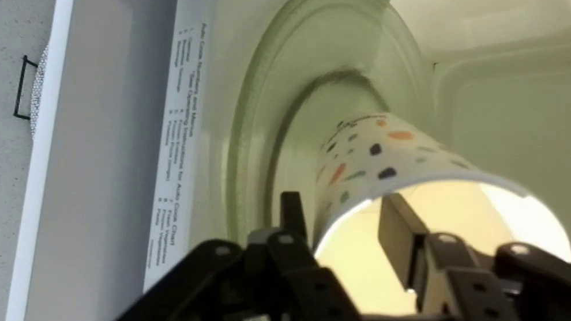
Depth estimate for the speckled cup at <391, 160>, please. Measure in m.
Looks like 0.172m.
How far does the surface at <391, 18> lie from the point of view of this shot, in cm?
Close to 32.7cm.
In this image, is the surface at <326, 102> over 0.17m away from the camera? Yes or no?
yes
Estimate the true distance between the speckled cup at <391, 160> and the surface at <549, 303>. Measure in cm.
~7.5cm
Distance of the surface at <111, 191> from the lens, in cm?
Its depth is about 20.2cm.
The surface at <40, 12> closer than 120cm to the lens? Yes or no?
yes
